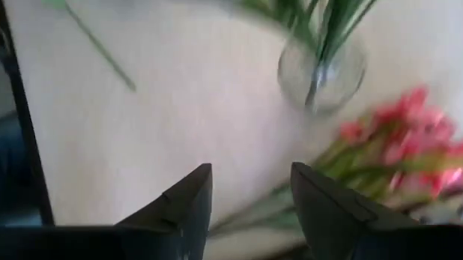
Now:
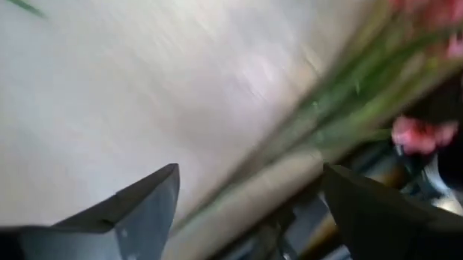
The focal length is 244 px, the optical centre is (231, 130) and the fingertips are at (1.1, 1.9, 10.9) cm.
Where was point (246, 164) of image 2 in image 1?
[224, 224]
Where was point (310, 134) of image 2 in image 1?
[276, 216]
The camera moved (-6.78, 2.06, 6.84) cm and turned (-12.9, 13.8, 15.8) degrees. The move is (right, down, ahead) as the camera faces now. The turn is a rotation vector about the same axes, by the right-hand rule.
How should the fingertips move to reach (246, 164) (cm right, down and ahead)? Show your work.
In image 1: (224, 224)
Lens distortion: small
Corrected for the turn = (224, 224) rotated by (12.9, -13.8, -15.8) degrees = (184, 173)
Disparity in x = 184 - 246 = -62 px
Pixels from centre = 184 - 231 = -47 px
Depth = (focal length · move right - pixels from centre · move ahead) / disparity = (244 · (-6.78) - (-47) · 6.84) / (-62) = (-1654.32 - (-321.48)) / (-62) = -1332.84 / (-62) = 21.5 cm
Right of the camera = (x - centre x) · depth / focal length = (246 - 231) · 21.5 / 244 = 1.3 cm
Down from the camera = (y - centre y) · depth / focal length = (164 - 130) · 21.5 / 244 = 3.0 cm
From the fingertips = (right, down, depth) - fingertips = (1.3, 3.0, 21.5) - (1.1, 1.9, 10.9) = (0.2, 1.1, 10.6) cm
If I closed now, would that point be between the fingertips? no
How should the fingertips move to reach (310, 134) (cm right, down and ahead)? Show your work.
In image 1: (276, 216)
Lens distortion: small
Corrected for the turn = (276, 216) rotated by (12.9, -13.8, -15.8) degrees = (229, 151)
Disparity in x = 229 - 310 = -81 px
Pixels from centre = 229 - 231 = -2 px
Depth = (focal length · move right - pixels from centre · move ahead) / disparity = (244 · (-6.78) - (-2) · 6.84) / (-81) = (-1654.32 - (-13.68)) / (-81) = -1640.64 / (-81) = 20.3 cm
Right of the camera = (x - centre x) · depth / focal length = (310 - 231) · 20.3 / 244 = 6.6 cm
Down from the camera = (y - centre y) · depth / focal length = (134 - 130) · 20.3 / 244 = 0.3 cm
From the fingertips = (right, down, depth) - fingertips = (6.6, 0.3, 20.3) - (1.1, 1.9, 10.9) = (5.5, -1.6, 9.4) cm
If I closed now, would that point be between the fingertips? no
